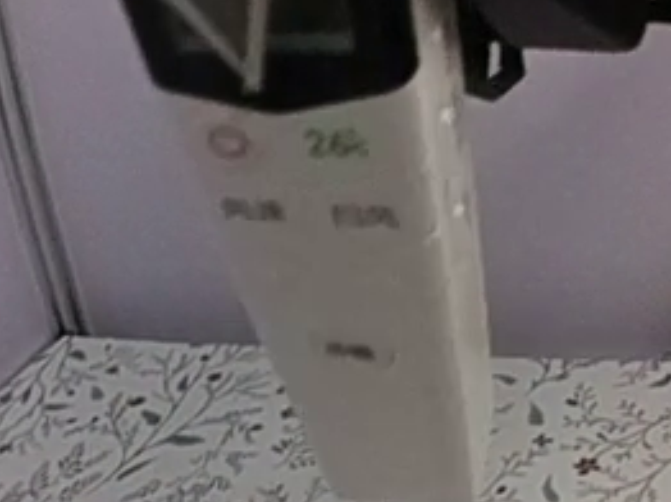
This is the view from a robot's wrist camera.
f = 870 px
Question: In terms of depth, which comes first from the camera: the spot at (113, 423) or the remote at (377, 306)?
Answer: Pretty sure it's the remote at (377, 306).

Question: In terms of depth, which comes first from the camera: the spot at (370, 252) or the spot at (423, 467)?
Answer: Pretty sure it's the spot at (370, 252).

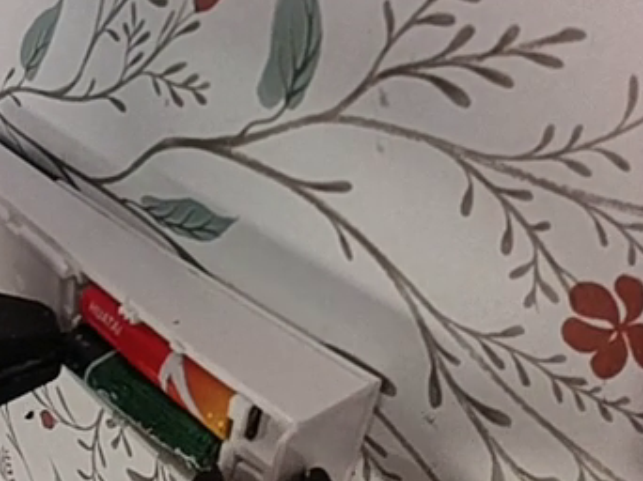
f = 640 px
Question: In terms of depth, which comes first from the camera: the spot at (149, 226) or the spot at (183, 387)?
Answer: Pretty sure it's the spot at (183, 387).

Question: In terms of depth, which comes first from the camera: the remote at (213, 292) or the spot at (465, 416)?
Answer: Pretty sure it's the spot at (465, 416).

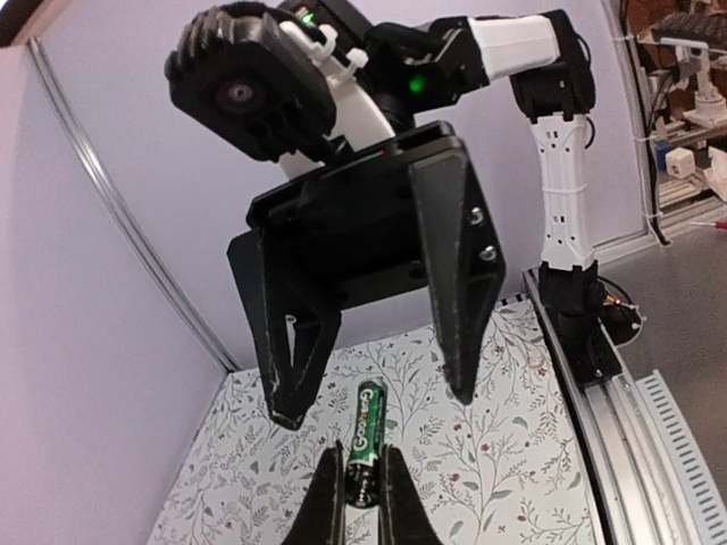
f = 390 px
Question: In terms of depth, which comes first from the camera: the spot at (534, 257) or the green battery at (366, 436)?
Answer: Pretty sure it's the green battery at (366, 436).

Question: In terms of depth, which comes first from the camera: the spot at (458, 192) or the spot at (366, 422)?
Answer: Pretty sure it's the spot at (366, 422).

